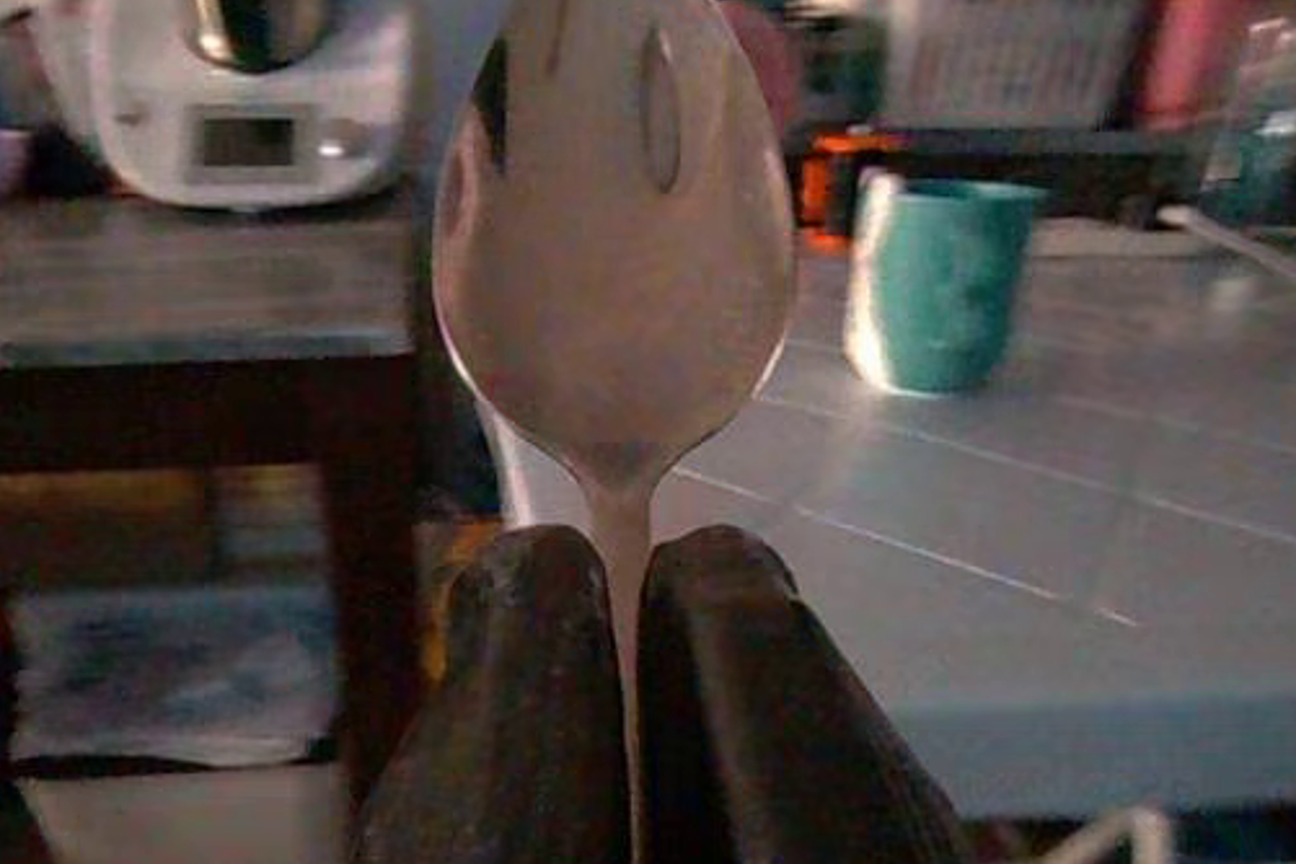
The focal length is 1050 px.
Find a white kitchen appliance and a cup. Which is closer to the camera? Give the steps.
White kitchen appliance: pixel (216, 115), depth ≈ 94.8 cm
Cup: pixel (940, 244), depth ≈ 46.7 cm
Depths: 46.7 < 94.8
Answer: cup
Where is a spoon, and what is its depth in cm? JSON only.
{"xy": [614, 223], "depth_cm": 11.7}
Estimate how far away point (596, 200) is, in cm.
11.7
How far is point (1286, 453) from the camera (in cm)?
44.9
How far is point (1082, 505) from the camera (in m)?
0.398
